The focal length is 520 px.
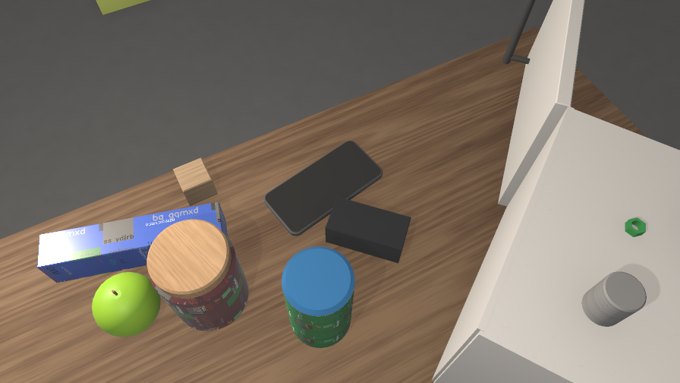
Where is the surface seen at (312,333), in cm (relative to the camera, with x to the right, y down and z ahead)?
(-2.7, 13.8, 50.1)

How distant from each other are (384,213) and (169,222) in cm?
24.0

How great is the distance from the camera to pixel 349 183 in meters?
0.645

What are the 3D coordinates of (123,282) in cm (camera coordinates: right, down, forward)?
(-21.9, 9.2, 52.3)

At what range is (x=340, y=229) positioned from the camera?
57.9 centimetres

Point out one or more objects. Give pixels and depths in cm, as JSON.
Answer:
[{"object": "block", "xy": [367, 229], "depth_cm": 57.9}, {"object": "phone", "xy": [322, 187], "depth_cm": 64.2}, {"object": "can", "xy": [319, 295], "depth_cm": 45.4}, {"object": "cube", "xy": [195, 182], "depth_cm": 61.1}]

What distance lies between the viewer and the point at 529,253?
398mm

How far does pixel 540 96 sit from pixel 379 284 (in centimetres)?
27.2

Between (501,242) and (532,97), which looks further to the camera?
(532,97)

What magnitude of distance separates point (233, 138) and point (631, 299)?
5.084 ft

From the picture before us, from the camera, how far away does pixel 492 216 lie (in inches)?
24.95

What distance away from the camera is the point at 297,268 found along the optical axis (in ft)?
1.530

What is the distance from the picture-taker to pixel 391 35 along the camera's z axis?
2028mm

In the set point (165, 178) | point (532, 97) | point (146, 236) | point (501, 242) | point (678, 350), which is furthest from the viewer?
point (165, 178)

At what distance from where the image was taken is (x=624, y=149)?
449 millimetres

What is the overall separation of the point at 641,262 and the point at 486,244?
227 millimetres

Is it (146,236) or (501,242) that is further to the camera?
(146,236)

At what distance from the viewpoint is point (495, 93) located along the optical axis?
734 millimetres
